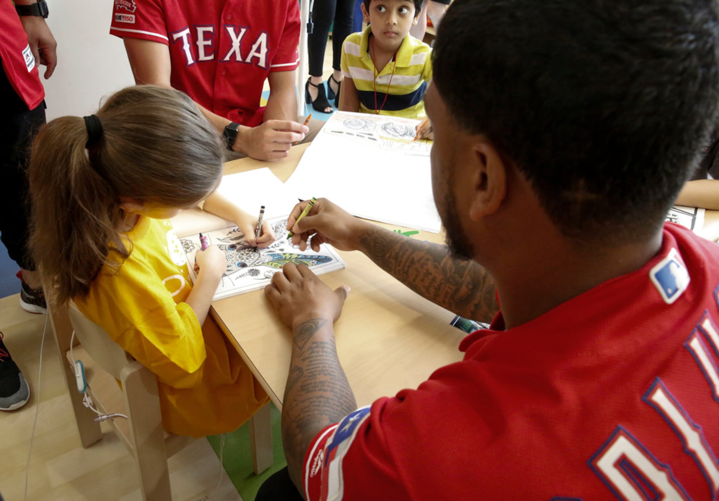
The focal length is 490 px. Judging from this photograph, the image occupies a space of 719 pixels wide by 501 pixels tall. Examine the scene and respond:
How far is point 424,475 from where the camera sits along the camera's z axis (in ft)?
1.52

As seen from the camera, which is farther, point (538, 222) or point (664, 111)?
point (538, 222)

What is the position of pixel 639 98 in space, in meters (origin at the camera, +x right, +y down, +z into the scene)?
(0.23, -0.12, 0.39)

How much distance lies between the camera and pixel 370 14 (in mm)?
1874

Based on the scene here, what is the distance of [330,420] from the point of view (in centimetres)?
66

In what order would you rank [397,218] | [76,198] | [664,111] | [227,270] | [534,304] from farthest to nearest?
[397,218]
[227,270]
[76,198]
[534,304]
[664,111]

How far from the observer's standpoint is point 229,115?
1.74 meters

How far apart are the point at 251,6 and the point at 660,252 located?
1.48 metres

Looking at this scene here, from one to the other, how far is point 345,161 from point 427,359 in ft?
2.44

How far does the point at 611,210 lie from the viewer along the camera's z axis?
0.46m

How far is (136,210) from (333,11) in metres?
2.94

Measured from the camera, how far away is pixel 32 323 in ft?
5.95

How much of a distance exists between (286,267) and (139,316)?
0.88ft

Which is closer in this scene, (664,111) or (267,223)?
(664,111)

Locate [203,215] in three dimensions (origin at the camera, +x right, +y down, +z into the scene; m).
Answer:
(-0.37, -0.08, 1.16)

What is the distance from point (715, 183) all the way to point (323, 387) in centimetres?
112

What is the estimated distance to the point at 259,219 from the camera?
106cm

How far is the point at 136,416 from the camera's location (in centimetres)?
91

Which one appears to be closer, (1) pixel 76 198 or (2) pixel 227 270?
(1) pixel 76 198

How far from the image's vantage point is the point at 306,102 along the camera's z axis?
3730mm

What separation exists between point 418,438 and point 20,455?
143 centimetres

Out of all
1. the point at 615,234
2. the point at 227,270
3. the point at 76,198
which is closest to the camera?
the point at 615,234

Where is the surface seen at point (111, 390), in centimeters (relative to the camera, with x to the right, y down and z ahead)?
(-56, 32, 112)
